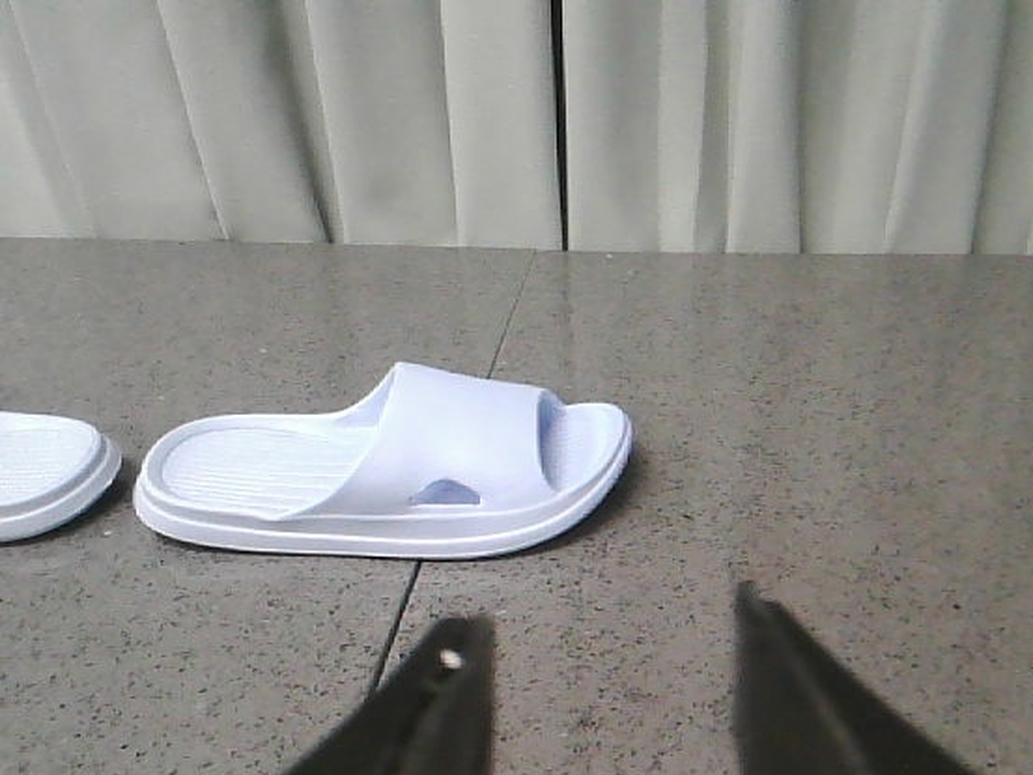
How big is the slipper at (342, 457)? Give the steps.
Real size: about 22.9 cm
Edge pixels: (150, 450), (620, 468)
Size in the image = sqrt((620 - 150)^2 + (468 - 450)^2) = 470 px
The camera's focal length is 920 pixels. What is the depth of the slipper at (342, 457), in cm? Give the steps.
Distance from the camera = focal length * real size / size in the image = 920 * 22.9 / 470 = 44.8 cm
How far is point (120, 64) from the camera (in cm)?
71.1
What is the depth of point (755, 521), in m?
0.45
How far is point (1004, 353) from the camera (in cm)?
59.3
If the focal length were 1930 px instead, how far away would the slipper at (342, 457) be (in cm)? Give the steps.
Distance from the camera = focal length * real size / size in the image = 1930 * 22.9 / 470 = 94.0 cm
